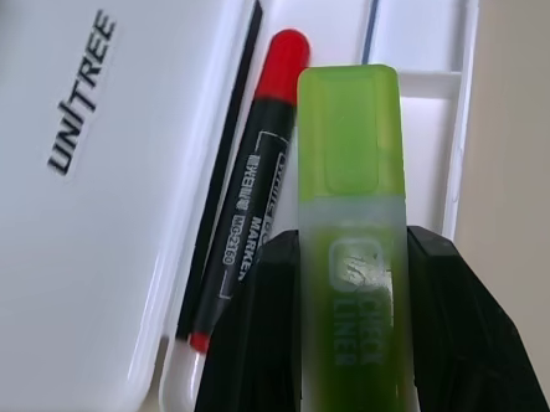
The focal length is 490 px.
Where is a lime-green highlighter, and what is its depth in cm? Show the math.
Location: (354, 251)
Edge pixels: (300, 257), (407, 251)
Apparent size = √((407 − 300)² + (257 − 251)²) = 107 px
Physical size ≈ 2.2 cm
Distance = focal length × physical size ÷ apparent size = 490 × 2.2 ÷ 107 = 10.1 cm
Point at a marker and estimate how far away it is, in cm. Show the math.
Location: (246, 216)
Edge pixels: (227, 185), (277, 200)
Apparent size = √((277 − 227)² + (200 − 185)²) = 52 px
Physical size ≈ 1.8 cm
Distance = focal length × physical size ÷ apparent size = 490 × 1.8 ÷ 52 = 17.0 cm
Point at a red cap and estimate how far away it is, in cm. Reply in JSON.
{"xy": [284, 63], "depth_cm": 18.6}
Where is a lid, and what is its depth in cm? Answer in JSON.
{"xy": [75, 63], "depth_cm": 14.8}
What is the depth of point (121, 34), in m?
0.159
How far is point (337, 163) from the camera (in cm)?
10.6
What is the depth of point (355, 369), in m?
0.097
